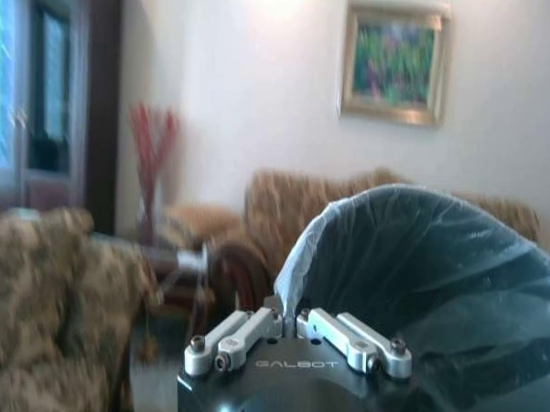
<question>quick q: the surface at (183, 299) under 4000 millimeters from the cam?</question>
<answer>yep</answer>
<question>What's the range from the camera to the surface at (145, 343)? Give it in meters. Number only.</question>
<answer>1.235</answer>
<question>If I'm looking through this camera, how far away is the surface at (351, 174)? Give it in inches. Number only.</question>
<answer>96.5</answer>
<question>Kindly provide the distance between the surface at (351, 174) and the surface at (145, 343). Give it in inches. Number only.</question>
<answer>71.0</answer>
